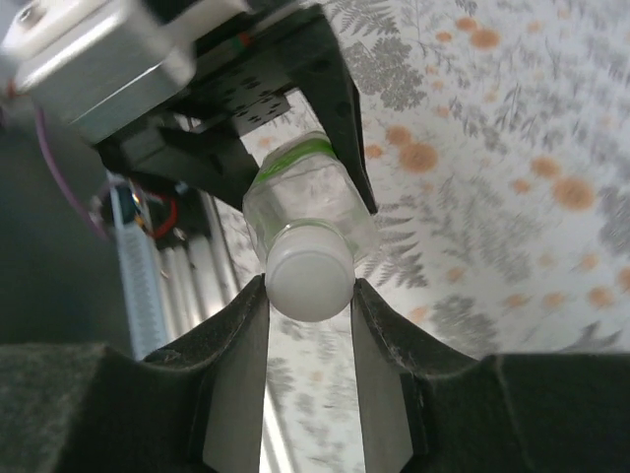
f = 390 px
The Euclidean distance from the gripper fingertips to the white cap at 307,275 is 15 mm.
